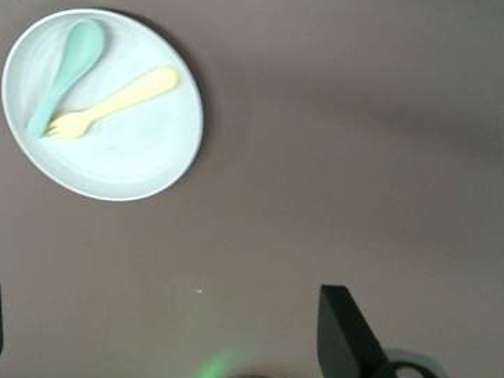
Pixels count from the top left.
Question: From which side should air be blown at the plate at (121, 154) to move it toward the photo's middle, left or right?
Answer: left

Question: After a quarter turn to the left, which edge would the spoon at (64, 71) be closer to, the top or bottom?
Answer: bottom

